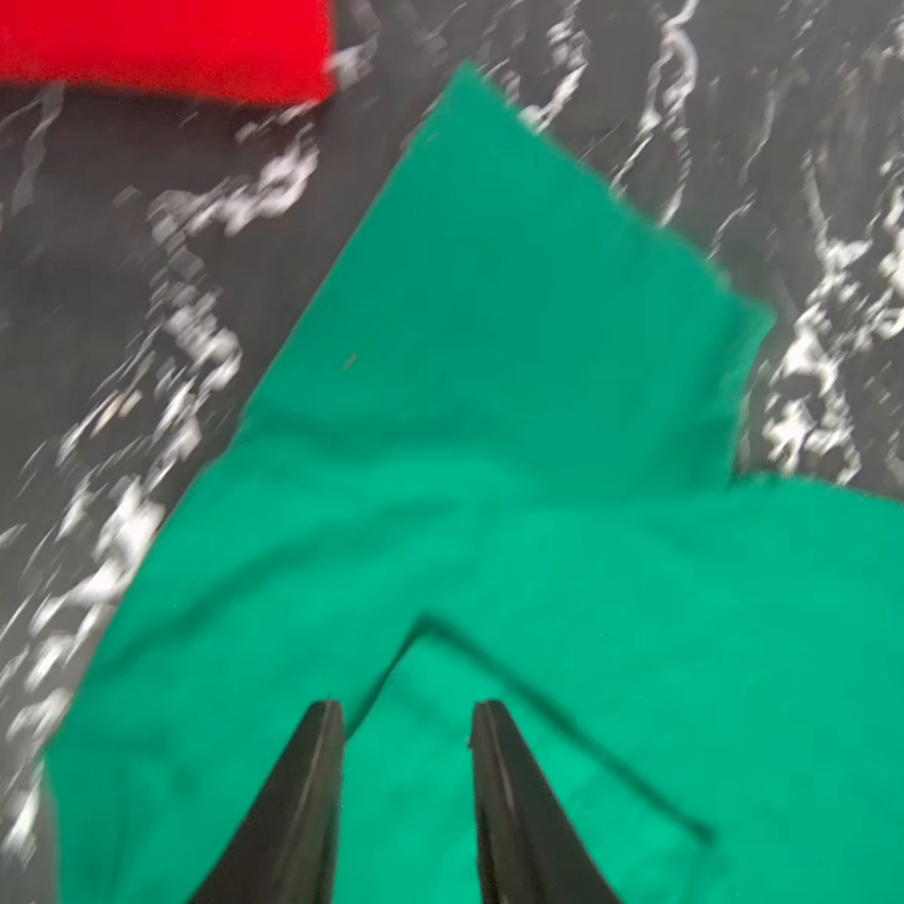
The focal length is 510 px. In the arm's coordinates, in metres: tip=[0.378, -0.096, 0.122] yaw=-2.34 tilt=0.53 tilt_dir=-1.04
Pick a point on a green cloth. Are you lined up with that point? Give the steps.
Green cloth: at (867, 676)
Where the gripper would land: (373, 587)
Error right in the picture ≈ 0.223 m
Error up in the picture ≈ -0.045 m
Picture right, in the arm's axes = (cos(yaw), sin(yaw)) = (cos(-2.34), sin(-2.34)) = (-0.696, -0.718)
Picture up, in the arm's axes = (-sin(yaw), cos(yaw)) = (0.718, -0.696)
Move = error right × picture right + error up × picture up = 0.223 × (-0.696, -0.718) + (-0.045) × (0.718, -0.696) = (-0.188, -0.129) m
Target = tip + move = (0.378, -0.096) + (-0.188, -0.129) = (0.190, -0.225) m
Length of the move = √((-0.188)² + (-0.129)²) = 0.228 m
Lined up (within 0.02 m)? 0.228 ≥ 0.02, so no
